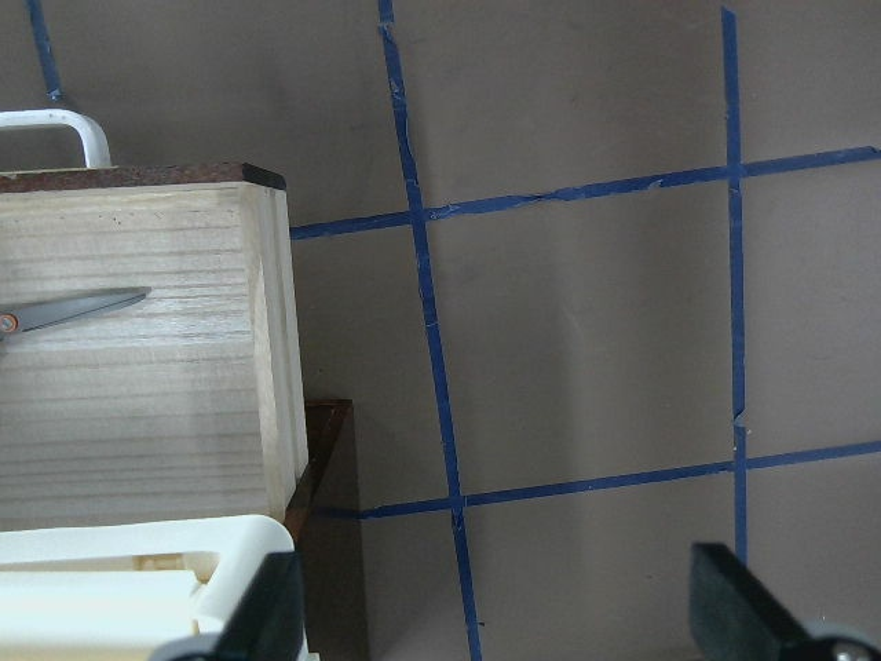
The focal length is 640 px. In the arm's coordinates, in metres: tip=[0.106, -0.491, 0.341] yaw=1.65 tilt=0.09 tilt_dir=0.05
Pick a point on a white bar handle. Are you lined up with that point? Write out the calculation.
White bar handle: at (97, 150)
Going straight down, the gripper lands at: (461, 324)
Offset right in the image ≈ -0.187 m
Offset up in the image ≈ 0.121 m
Image right, in the arm's axes = (cos(yaw), sin(yaw)) = (cos(1.65), sin(1.65)) = (-0.079, 0.997)
Image up, in the arm's axes = (-sin(yaw), cos(yaw)) = (-0.997, -0.079)
Move = offset right × image right + offset up × image up = -0.187 × (-0.079, 0.997) + 0.121 × (-0.997, -0.079) = (-0.106, -0.196) m
Target = tip + move = (0.106, -0.491) + (-0.106, -0.196) = (0.000, -0.687) m
Length of the move = √((-0.106)² + (-0.196)²) = 0.223 m
Lined up (within 0.02 m)? 0.223 ≥ 0.02, so no
